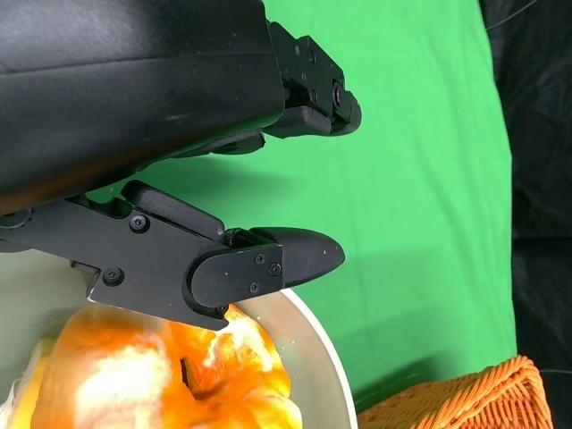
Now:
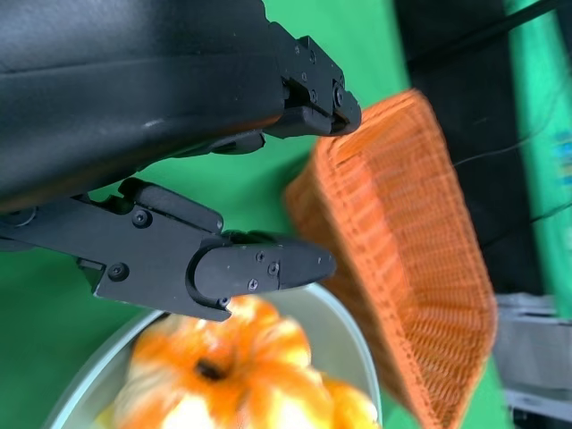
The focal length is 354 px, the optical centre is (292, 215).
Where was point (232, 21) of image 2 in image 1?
on the gripper
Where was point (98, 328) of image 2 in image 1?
out of view
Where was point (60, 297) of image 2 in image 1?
out of view
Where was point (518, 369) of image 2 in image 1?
out of view
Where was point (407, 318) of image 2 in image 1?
out of view
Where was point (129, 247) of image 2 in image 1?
on the gripper
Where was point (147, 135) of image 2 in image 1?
on the gripper
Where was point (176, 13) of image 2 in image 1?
on the gripper
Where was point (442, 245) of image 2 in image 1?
out of view
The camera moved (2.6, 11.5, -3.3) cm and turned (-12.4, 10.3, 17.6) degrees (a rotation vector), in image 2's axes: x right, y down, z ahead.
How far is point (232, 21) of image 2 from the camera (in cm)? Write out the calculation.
Same point in image 1: it moves with the camera, so can't triangulate
Depth ≈ 8.2 cm
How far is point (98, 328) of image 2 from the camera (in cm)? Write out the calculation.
Same point in image 1: out of view, so can't triangulate
Depth ≈ 20.8 cm
